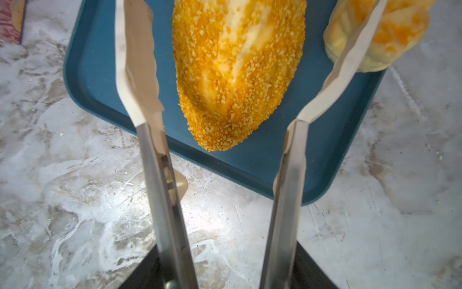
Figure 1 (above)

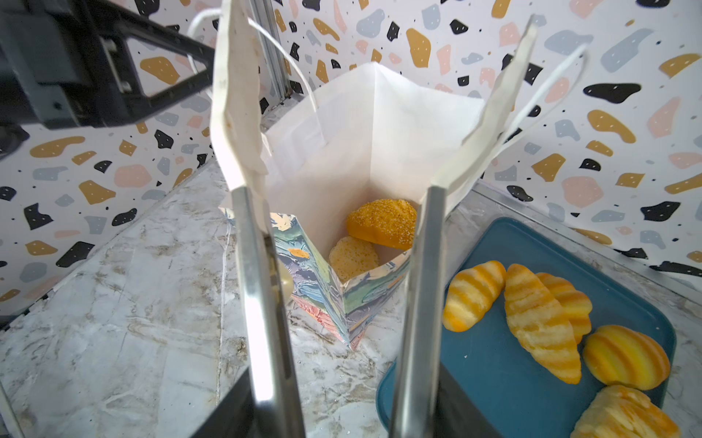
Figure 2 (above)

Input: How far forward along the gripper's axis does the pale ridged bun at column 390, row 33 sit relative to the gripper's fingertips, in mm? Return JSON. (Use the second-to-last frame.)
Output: {"estimate_mm": 63}
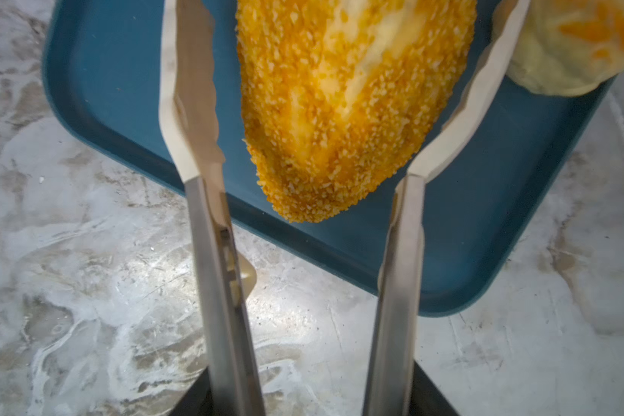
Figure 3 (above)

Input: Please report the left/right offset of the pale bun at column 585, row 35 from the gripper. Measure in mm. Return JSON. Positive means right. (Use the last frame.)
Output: {"right_mm": 104}
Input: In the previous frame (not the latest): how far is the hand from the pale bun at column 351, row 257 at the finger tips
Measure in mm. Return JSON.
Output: {"estimate_mm": 302}
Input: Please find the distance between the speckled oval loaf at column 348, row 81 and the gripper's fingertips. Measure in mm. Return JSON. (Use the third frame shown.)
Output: {"estimate_mm": 91}
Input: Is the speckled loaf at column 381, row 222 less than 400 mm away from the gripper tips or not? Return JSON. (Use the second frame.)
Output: {"estimate": true}
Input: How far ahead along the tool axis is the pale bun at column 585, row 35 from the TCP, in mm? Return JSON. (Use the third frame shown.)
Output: {"estimate_mm": 51}
